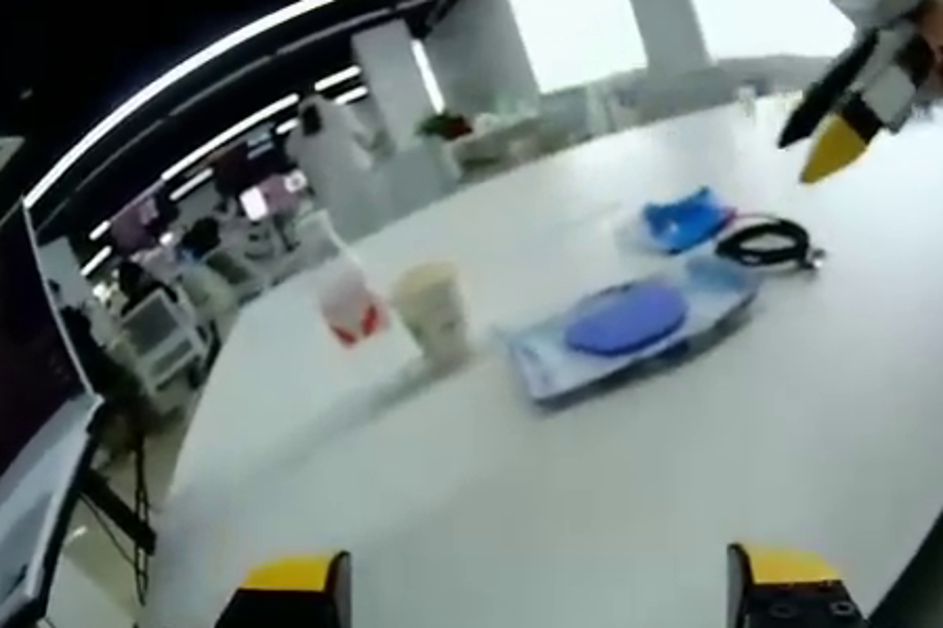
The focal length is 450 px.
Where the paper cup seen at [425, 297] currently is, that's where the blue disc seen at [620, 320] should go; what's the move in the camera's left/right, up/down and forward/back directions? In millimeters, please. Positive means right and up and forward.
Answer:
-164, 21, 9
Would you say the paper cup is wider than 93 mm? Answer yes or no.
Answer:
no
